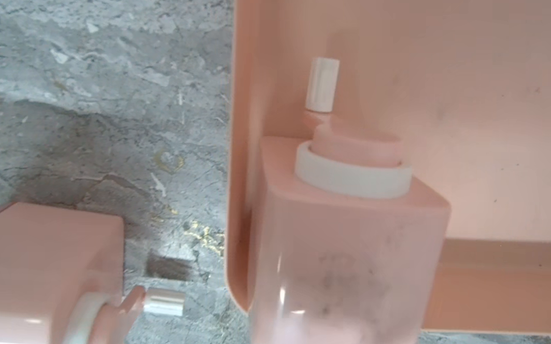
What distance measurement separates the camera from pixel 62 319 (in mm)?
110

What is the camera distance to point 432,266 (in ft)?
0.338

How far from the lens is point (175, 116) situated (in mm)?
164

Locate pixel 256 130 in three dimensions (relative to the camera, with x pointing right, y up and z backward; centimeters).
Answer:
(-1.0, 1.8, -16.6)

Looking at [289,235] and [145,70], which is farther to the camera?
[145,70]

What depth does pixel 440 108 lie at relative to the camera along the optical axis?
171 millimetres

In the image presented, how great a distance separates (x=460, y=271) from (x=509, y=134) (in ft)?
0.229

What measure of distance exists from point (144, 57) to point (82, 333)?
0.358 feet

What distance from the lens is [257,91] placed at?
0.162 m

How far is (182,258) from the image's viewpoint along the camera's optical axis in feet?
0.604

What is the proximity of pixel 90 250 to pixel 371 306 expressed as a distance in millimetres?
110

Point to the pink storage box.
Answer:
[236, 103]

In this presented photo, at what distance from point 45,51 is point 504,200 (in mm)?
233

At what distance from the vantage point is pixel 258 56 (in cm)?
15.8

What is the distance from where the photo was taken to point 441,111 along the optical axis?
172mm

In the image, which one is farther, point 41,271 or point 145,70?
point 145,70

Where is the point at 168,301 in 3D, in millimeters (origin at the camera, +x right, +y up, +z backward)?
(-54, -61, -168)

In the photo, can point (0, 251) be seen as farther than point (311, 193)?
Yes
